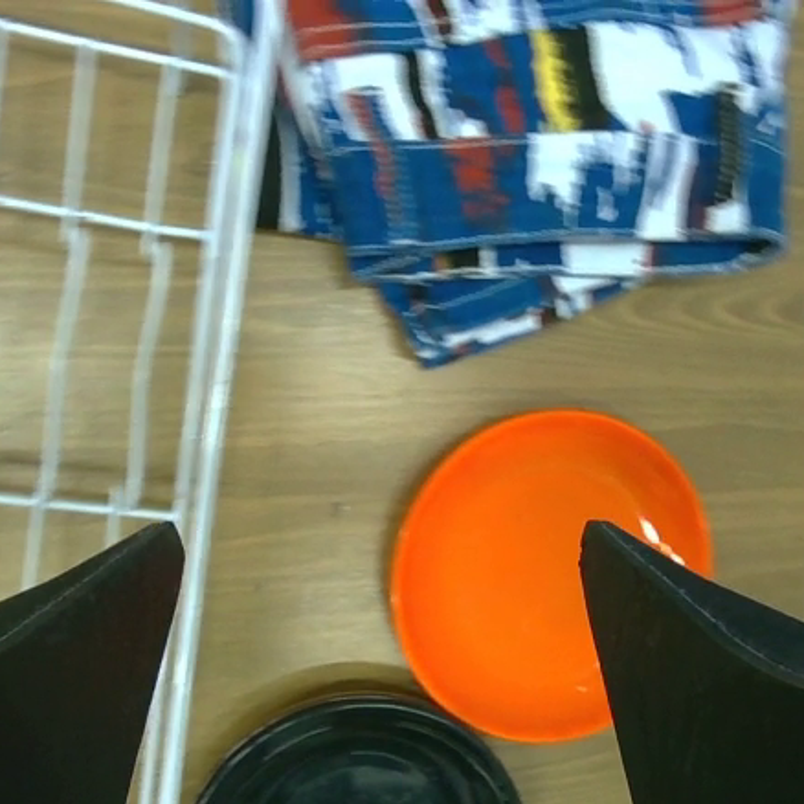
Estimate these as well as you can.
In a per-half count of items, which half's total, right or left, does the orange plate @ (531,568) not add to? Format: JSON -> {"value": "left"}
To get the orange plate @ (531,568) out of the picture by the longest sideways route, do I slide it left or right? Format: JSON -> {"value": "left"}
